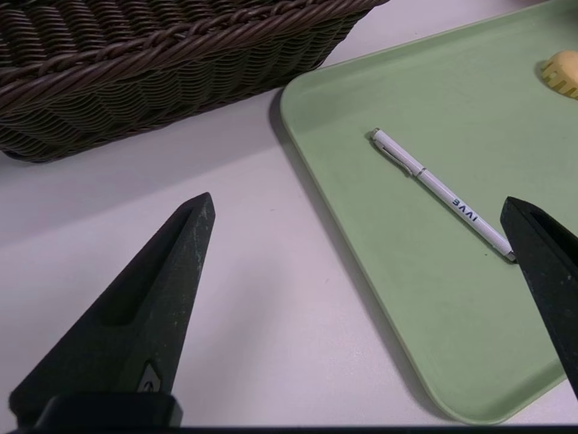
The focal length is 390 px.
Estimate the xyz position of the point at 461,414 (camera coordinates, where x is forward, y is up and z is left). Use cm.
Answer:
(21.9, -11.7, -10.2)

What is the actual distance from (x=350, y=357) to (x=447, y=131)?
18.9cm

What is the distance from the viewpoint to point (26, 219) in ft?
0.86

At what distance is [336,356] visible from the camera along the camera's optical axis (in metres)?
0.23

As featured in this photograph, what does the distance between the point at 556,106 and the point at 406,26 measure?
0.15 meters

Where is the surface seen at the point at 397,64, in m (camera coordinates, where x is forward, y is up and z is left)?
(0.324, 0.130, -0.093)

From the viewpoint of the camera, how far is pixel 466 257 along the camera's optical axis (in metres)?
0.26

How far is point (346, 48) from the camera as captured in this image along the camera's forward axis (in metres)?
0.34

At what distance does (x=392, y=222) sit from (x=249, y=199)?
100 millimetres

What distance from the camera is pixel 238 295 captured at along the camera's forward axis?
0.25 meters

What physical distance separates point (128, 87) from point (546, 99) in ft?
1.07

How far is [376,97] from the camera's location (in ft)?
1.01

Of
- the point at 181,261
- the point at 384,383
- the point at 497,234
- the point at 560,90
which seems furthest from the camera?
the point at 560,90

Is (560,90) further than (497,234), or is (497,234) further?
(560,90)

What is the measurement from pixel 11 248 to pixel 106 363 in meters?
0.23

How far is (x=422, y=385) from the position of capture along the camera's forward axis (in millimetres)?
224

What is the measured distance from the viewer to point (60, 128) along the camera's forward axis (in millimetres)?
238

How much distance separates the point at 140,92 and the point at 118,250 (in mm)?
98

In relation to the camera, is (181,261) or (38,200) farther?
(38,200)

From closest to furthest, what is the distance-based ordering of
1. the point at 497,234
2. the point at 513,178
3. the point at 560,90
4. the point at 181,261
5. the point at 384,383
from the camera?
the point at 181,261 → the point at 384,383 → the point at 497,234 → the point at 513,178 → the point at 560,90

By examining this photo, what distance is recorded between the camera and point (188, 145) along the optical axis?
11.36 inches

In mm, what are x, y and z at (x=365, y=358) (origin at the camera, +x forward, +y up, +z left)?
(233, -86, -47)

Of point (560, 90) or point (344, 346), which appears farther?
point (560, 90)
